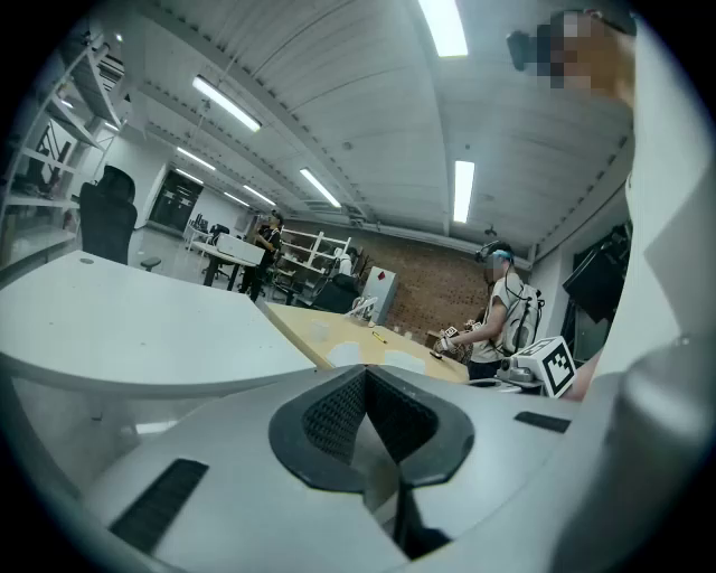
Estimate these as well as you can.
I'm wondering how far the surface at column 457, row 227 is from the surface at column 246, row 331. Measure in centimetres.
I get 374.3 centimetres.

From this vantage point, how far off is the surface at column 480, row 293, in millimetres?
I'd say 2936 millimetres.

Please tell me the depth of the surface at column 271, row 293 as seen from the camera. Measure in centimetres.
I'd say 371.0 centimetres.

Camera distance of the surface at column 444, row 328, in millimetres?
Somewhere near 3076 millimetres.

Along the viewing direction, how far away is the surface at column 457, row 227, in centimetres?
Roughly 312.1 centimetres from the viewpoint.

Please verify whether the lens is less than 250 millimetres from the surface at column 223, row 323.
No.

